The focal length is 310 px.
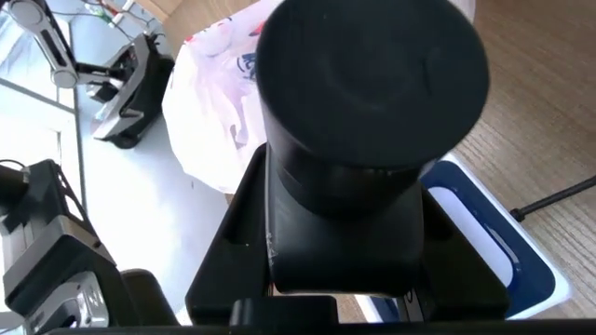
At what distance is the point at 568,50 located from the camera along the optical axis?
22.5cm

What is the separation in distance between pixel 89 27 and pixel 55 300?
2.232 m

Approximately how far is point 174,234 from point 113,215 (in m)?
0.481

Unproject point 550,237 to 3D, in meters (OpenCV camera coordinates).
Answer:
(0.164, 0.046, 0.194)

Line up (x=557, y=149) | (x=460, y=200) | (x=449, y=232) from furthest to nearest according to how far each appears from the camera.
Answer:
(x=557, y=149), (x=460, y=200), (x=449, y=232)

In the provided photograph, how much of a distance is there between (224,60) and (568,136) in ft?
1.085

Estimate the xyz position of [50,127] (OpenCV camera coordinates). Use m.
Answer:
(-1.444, -0.233, 1.805)

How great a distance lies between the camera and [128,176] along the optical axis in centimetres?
146.7

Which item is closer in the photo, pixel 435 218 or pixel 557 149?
pixel 435 218

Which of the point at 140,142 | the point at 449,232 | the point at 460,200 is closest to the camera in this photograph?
the point at 449,232

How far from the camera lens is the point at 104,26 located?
191.3 centimetres

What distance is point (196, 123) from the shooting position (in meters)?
0.300

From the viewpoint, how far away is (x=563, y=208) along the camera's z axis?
19.5cm

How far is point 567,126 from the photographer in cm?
21.0

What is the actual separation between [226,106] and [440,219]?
0.842 feet

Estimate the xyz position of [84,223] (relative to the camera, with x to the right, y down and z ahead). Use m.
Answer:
(-0.349, 0.095, 0.506)

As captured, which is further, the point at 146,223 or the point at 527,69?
the point at 146,223

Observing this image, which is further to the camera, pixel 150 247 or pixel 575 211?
pixel 150 247

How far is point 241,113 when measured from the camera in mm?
313

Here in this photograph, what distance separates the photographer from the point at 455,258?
0.263ft

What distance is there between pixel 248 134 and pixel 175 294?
1.019 meters

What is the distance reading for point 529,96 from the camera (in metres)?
0.229

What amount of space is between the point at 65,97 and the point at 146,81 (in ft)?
3.288
